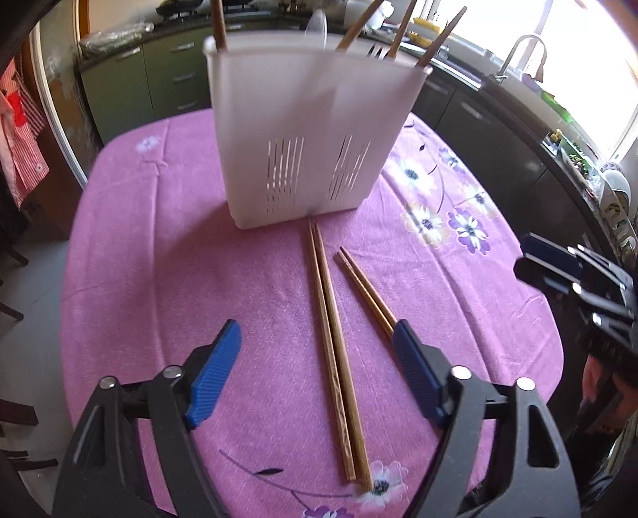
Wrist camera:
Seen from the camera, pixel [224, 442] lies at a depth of 13.5 centimetres.
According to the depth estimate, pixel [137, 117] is 105.9 centimetres from the camera.
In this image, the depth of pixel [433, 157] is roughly 34.9 centimetres.
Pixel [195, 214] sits 22.4 centimetres from the camera.
